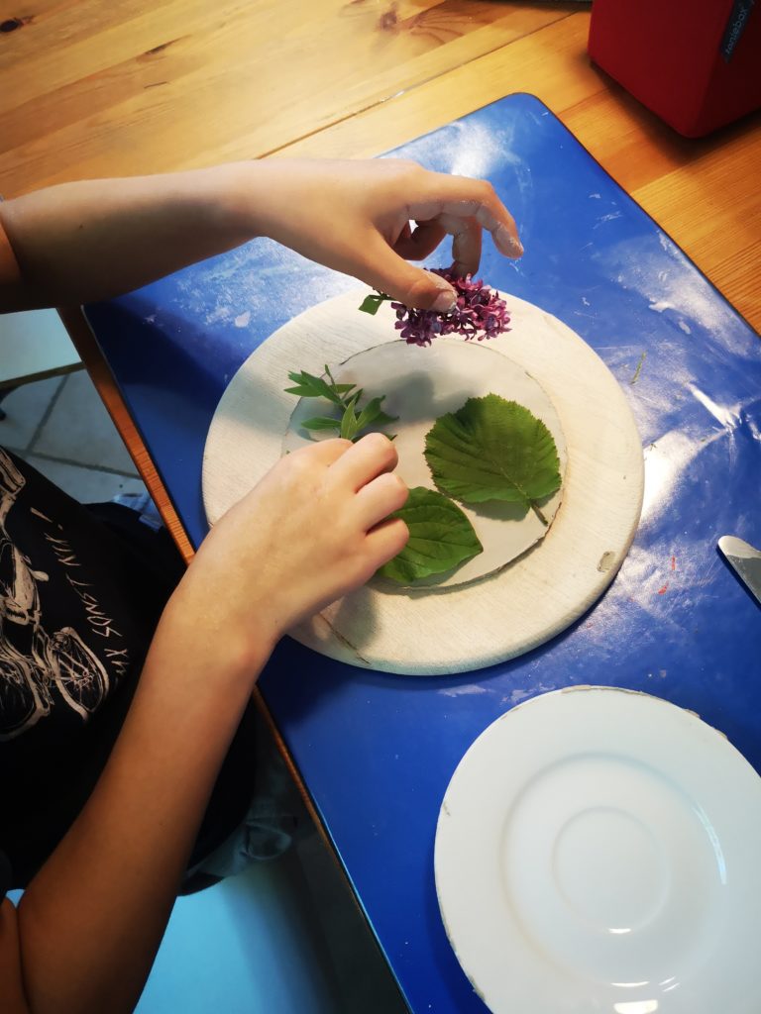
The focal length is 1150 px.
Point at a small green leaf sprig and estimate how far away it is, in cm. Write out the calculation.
Pixel: (342, 403)
Opposite edges: (288, 377), (385, 425)
Span in pixels = √((385 − 288)² + (425 − 377)²) = 108 px
Physical span ≈ 6.0 cm
Distance from the camera = focal length × physical span ÷ span in pixels = 1150 × 6.0 ÷ 108 = 63.9 cm
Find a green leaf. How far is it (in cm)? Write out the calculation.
Pixel: (493, 454)
Opposite edges: (425, 439), (559, 467)
Span in pixels = √((559 − 425)² + (467 − 439)²) = 137 px
Physical span ≈ 7.4 cm
Distance from the camera = focal length × physical span ÷ span in pixels = 1150 × 7.4 ÷ 137 = 62.1 cm
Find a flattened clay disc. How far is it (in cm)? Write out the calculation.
Pixel: (507, 588)
Opposite edges: (218, 406), (623, 557)
Span in pixels = √((623 − 218)² + (557 − 406)²) = 432 px
Physical span ≈ 23.2 cm
Distance from the camera = focal length × physical span ÷ span in pixels = 1150 × 23.2 ÷ 432 = 61.8 cm
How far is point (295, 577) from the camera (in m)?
0.568
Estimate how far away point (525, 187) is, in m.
0.725
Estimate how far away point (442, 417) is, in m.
0.633
